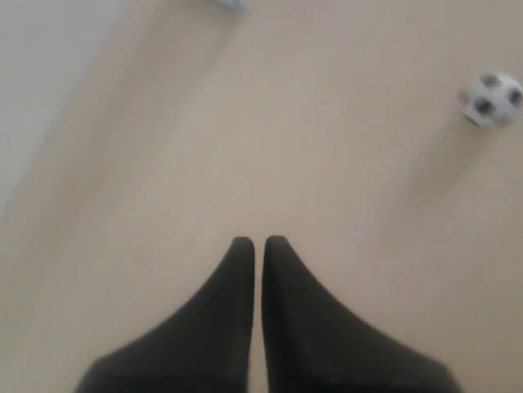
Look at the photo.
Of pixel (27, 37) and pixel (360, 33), pixel (27, 37) is higher.
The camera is 31 cm above the work surface.
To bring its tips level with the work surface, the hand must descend 20 cm.
